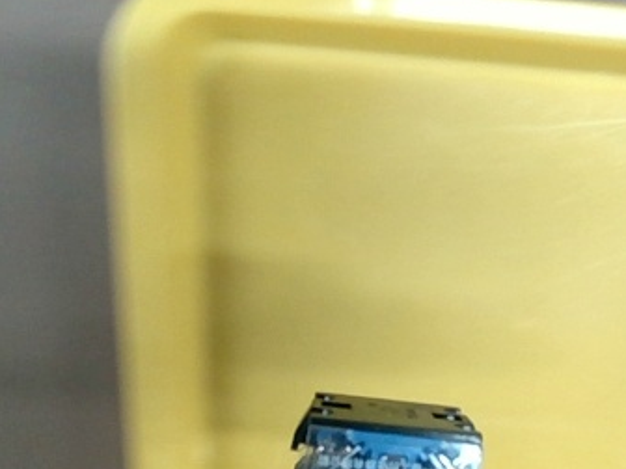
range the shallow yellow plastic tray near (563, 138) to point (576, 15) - 5.1 centimeters
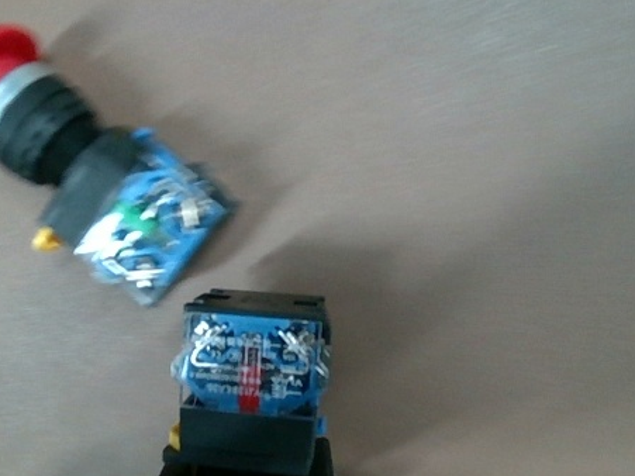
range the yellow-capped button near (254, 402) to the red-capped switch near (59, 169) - 7.8 centimeters
